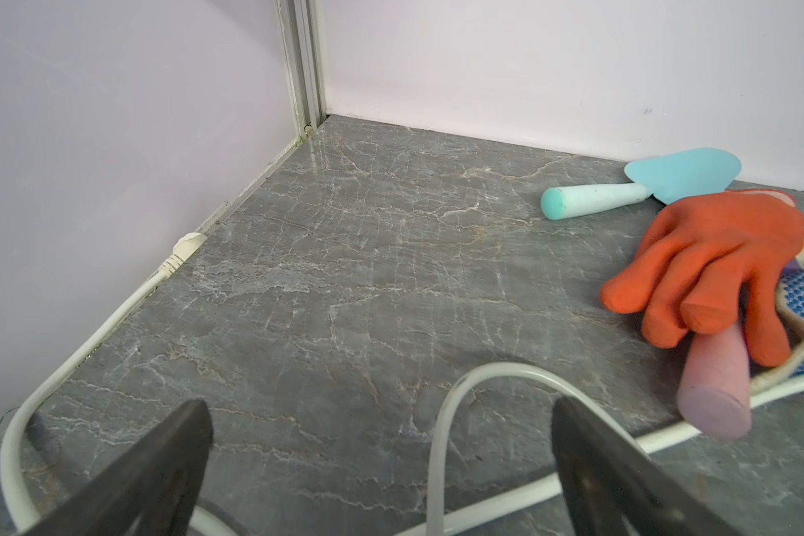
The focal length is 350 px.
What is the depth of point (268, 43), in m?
0.407
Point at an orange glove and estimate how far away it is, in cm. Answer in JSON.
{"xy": [727, 263], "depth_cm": 20.9}
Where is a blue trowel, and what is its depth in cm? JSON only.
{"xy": [673, 177], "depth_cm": 32.3}
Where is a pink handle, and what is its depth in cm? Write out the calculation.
Location: (715, 389)
Opposite edges: (711, 335), (715, 438)
Apparent size = √((715 − 711)² + (438 − 335)²) = 103 px
True size ≈ 5.1 cm
Depth = focal length × true size / apparent size = 350 × 5.1 / 103 = 17.3 cm
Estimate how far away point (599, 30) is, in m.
0.342
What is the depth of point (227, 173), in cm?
38.8
